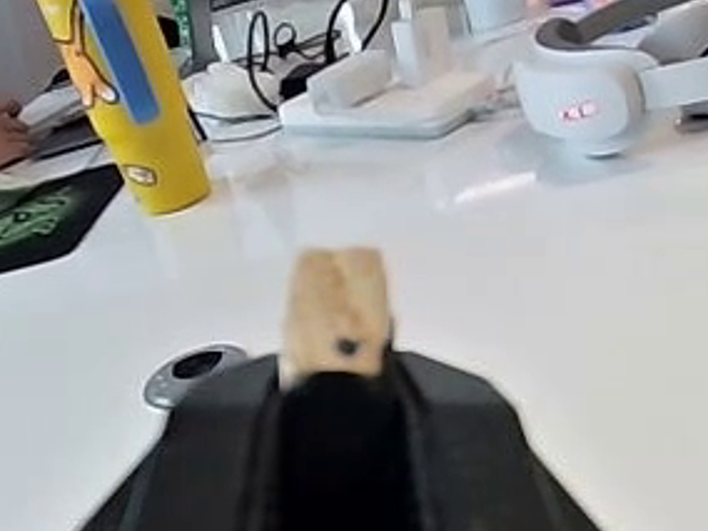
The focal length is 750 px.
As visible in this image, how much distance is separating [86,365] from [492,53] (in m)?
0.59

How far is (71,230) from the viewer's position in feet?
2.30

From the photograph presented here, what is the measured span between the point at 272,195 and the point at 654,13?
321mm

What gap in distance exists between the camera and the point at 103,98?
24.49 inches

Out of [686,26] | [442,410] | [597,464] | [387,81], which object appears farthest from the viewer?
[387,81]

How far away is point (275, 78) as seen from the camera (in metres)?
0.91

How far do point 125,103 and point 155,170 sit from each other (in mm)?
62

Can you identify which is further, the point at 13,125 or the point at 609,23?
the point at 13,125

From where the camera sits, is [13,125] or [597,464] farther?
[13,125]

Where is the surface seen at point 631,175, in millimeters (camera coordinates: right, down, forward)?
(167, -53, 474)

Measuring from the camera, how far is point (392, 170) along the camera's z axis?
604 millimetres

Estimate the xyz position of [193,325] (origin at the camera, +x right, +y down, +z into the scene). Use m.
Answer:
(-0.097, 0.036, 0.451)

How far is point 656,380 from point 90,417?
0.27 m

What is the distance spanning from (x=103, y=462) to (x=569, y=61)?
0.35 metres

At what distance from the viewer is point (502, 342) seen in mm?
349

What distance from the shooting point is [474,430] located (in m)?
0.08

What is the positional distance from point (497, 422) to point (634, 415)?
22.7 cm

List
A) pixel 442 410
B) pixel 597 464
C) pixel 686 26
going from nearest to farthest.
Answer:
pixel 442 410 → pixel 597 464 → pixel 686 26

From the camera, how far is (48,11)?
60.6 centimetres

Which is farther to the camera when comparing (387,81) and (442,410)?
(387,81)

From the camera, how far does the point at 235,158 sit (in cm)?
77.6

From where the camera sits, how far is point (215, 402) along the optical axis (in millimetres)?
81

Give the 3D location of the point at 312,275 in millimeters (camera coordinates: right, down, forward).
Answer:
(-5, 1, 99)
